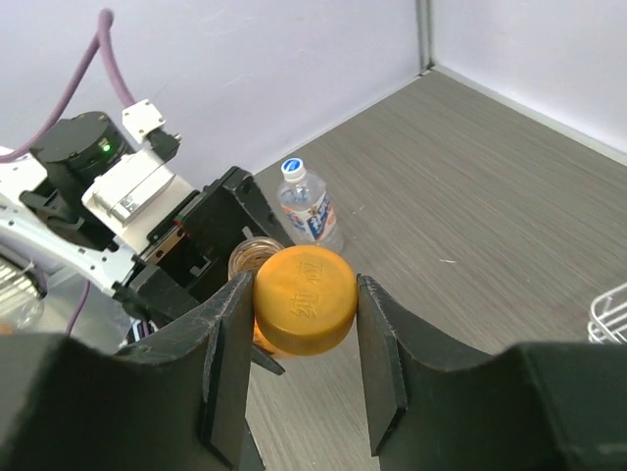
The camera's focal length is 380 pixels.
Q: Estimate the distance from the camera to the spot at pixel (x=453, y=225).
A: 624 mm
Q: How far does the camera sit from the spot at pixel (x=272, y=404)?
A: 529 mm
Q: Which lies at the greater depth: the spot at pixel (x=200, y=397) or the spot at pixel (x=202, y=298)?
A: the spot at pixel (x=202, y=298)
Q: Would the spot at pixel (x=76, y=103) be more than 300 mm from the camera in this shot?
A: yes
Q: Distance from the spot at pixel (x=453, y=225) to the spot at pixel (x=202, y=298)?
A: 454 mm
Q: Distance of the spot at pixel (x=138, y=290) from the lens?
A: 238 mm
